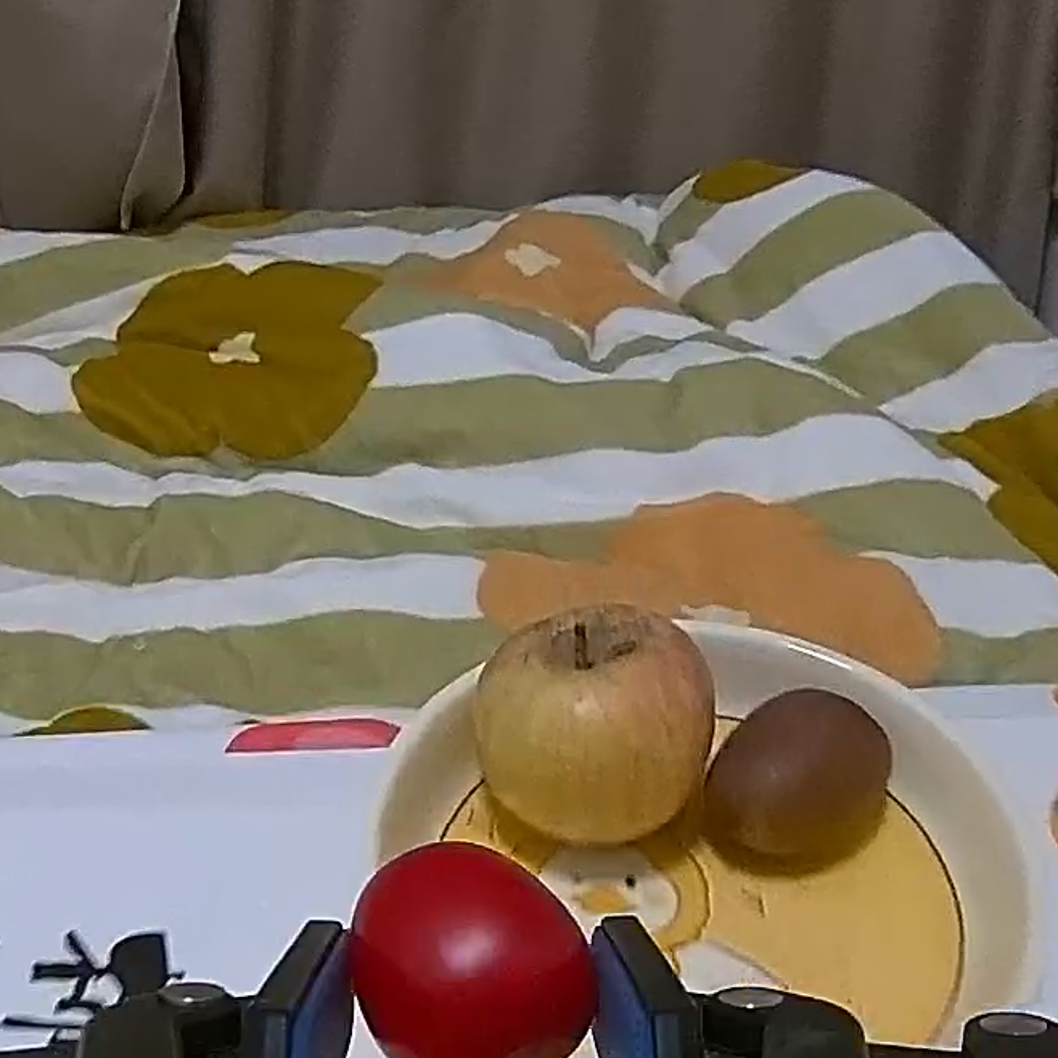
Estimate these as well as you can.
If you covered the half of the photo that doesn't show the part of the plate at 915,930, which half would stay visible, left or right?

right

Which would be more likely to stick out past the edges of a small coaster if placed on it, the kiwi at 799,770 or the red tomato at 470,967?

the kiwi

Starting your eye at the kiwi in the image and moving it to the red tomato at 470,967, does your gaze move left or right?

left

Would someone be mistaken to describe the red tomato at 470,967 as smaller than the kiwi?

no

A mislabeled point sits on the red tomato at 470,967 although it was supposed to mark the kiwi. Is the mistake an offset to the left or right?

left

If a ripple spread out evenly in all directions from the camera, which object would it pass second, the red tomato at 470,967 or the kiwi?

the kiwi

